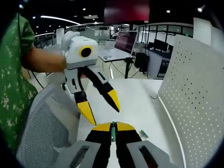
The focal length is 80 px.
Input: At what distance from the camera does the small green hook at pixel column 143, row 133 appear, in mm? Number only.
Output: 236
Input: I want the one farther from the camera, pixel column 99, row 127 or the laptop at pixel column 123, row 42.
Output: laptop at pixel column 123, row 42
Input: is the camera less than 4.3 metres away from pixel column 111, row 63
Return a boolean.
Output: true
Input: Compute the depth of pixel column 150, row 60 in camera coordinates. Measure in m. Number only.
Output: 2.173
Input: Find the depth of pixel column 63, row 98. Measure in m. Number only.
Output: 0.254
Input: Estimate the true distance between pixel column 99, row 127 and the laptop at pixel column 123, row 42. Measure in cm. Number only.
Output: 79.5
